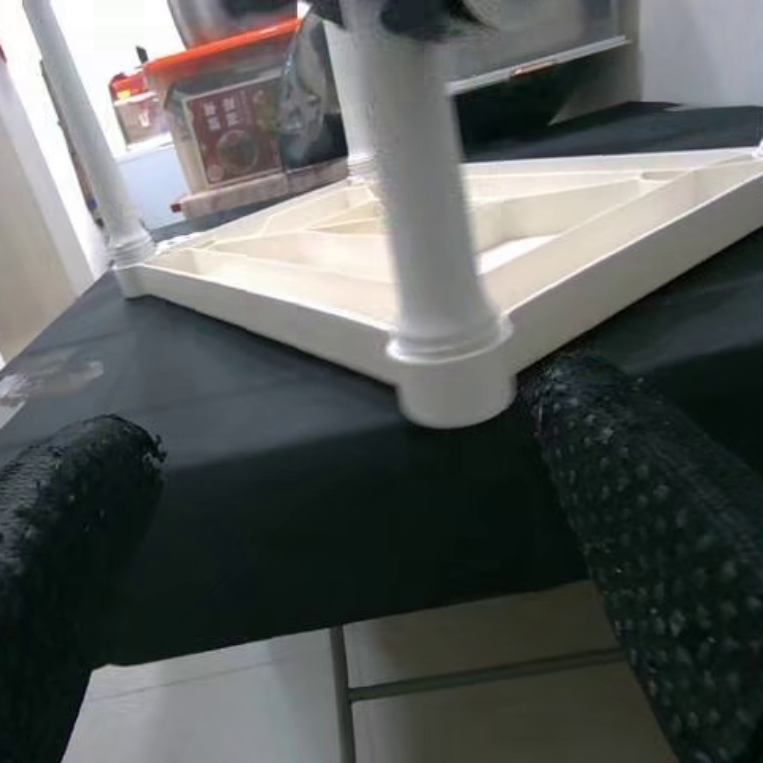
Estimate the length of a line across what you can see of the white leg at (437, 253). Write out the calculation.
Physical size ~ 16.2 cm
Opposite edges: (409, 40), (460, 424)
Apparent size = sqrt((460 - 409)**2 + (424 - 40)**2) = 387 px
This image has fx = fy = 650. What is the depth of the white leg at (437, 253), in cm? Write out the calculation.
Depth = focal length * physical size / apparent size = 650 * 16.2 / 387 = 27.2 cm
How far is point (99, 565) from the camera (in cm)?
7.6
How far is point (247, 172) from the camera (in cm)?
142.0
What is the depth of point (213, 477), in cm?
32.4
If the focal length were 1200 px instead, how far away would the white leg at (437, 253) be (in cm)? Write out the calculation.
Depth = focal length * physical size / apparent size = 1200 * 16.2 / 387 = 50.2 cm
